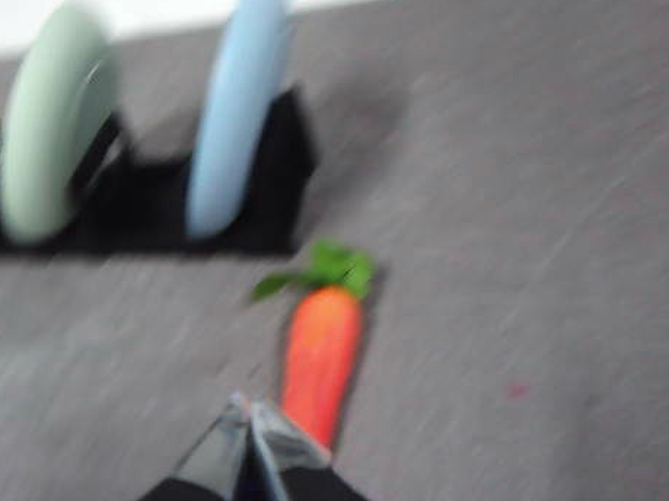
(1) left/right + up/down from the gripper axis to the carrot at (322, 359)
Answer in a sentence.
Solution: It's 4.3cm to the right and 10.4cm down in the gripper's frame.
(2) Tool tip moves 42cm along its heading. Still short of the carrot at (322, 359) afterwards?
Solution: nope
